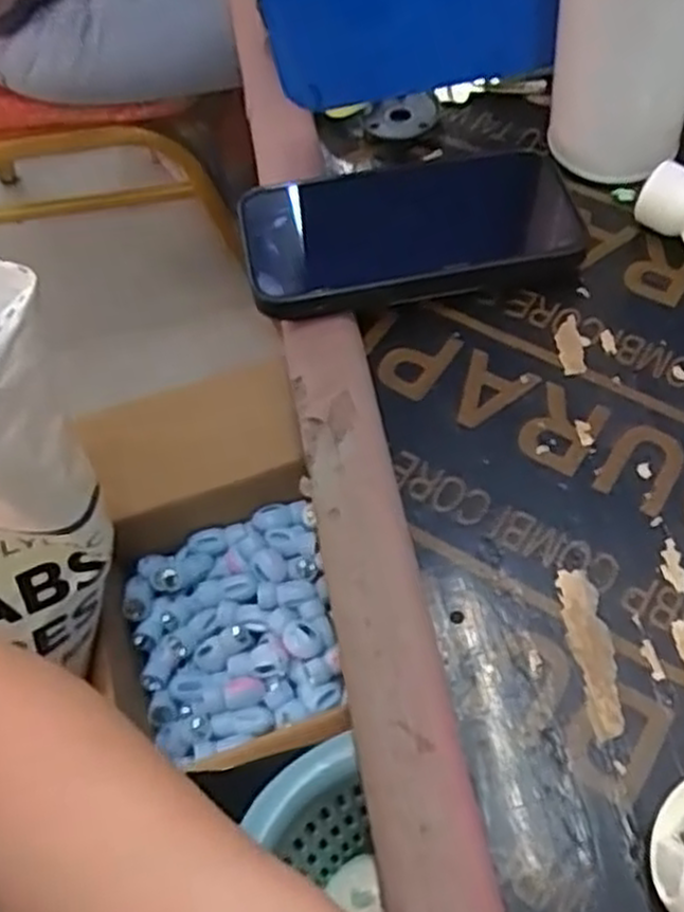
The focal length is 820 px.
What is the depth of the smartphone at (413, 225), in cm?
37.0
